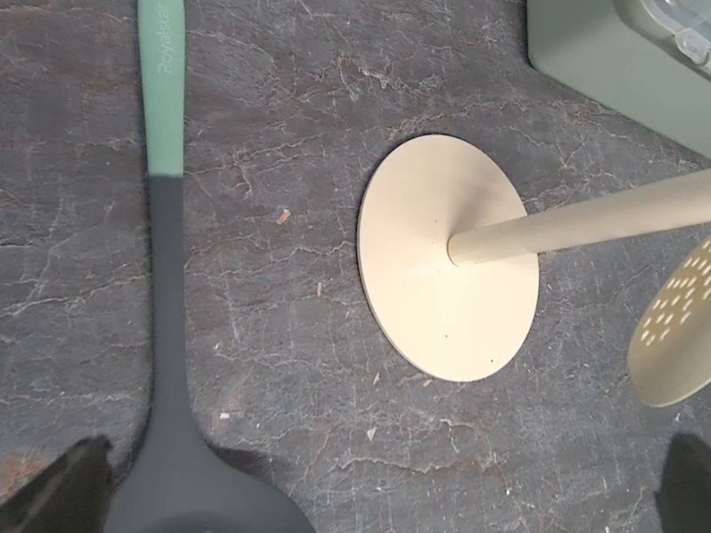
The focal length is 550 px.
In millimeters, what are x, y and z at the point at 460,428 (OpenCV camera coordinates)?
(61, 82, 328)

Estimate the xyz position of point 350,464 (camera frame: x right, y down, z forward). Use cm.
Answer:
(-0.1, 8.8, 29.2)

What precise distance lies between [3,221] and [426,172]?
21.7 centimetres

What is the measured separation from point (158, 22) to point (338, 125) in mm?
108

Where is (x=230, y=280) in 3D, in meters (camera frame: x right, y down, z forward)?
(-0.059, 0.004, 0.271)

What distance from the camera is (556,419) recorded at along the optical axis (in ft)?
1.207

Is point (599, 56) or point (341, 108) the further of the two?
point (599, 56)

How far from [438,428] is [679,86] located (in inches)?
11.35

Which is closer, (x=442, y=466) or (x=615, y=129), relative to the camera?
(x=442, y=466)

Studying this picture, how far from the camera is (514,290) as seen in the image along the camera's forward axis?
358 mm

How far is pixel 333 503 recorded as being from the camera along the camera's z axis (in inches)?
11.21

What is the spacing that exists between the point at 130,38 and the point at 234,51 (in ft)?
0.169

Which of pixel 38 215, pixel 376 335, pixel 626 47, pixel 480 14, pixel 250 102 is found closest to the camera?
pixel 38 215

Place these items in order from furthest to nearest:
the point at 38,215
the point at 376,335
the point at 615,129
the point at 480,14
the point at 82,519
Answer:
the point at 615,129
the point at 480,14
the point at 376,335
the point at 38,215
the point at 82,519

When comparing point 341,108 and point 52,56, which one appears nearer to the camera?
point 52,56

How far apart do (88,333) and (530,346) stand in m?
0.257

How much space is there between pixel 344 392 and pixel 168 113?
0.508ft

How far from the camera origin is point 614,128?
1.491ft

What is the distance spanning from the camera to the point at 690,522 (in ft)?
0.300

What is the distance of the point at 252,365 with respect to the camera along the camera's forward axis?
273mm

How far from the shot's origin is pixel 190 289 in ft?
0.860

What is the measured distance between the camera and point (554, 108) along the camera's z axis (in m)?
0.416

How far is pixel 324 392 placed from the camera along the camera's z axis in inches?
11.39
